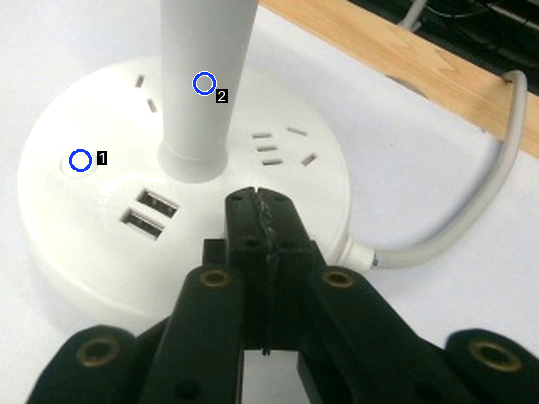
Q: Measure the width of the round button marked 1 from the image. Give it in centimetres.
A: 1.2
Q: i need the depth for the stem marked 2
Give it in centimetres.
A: 9.3
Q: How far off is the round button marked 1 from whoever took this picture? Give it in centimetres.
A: 12.3
